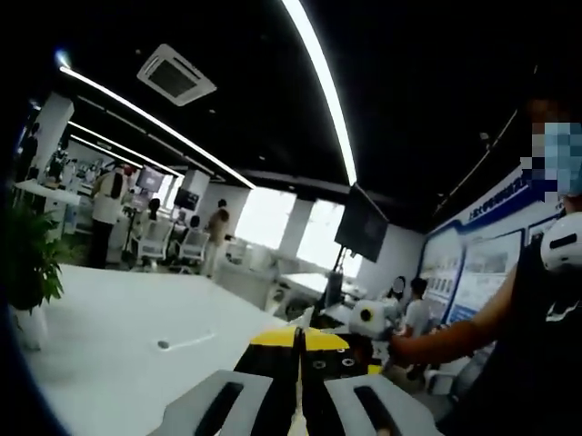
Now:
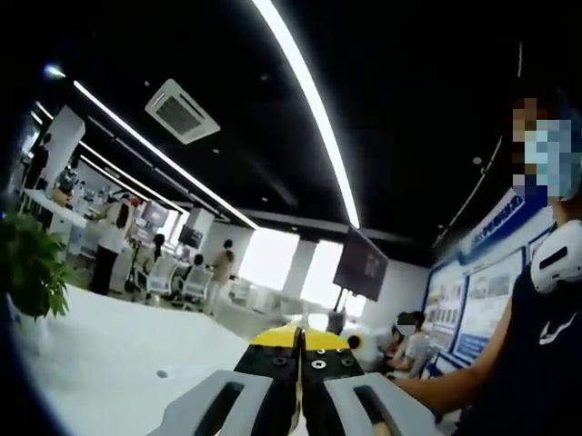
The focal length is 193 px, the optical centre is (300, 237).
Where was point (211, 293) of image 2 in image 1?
[208, 255]
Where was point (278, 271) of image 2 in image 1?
[274, 230]
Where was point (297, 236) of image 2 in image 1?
[294, 195]
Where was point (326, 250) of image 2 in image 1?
[322, 209]
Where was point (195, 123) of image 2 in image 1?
[191, 85]
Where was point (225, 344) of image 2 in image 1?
[224, 307]
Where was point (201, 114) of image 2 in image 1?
[196, 75]
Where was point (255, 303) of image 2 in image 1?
[252, 263]
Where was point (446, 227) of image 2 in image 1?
[446, 196]
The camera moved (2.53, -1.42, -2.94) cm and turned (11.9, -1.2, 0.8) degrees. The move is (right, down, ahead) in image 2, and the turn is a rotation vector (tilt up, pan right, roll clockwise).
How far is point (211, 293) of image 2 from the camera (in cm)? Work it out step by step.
Match in image 1: (208, 255)
Lens distortion: too large to triangulate
Depth by eye ≈ 323.7 cm
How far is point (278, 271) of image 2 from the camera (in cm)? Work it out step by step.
Match in image 1: (274, 230)
Lens distortion: small
Corrected for the turn = (274, 230) rotated by (-11.9, 1.2, -0.8) degrees = (278, 271)
Shift in x = 278 − 278 = 0 px, too small to triangulate
Depth by eye ≈ 522.3 cm
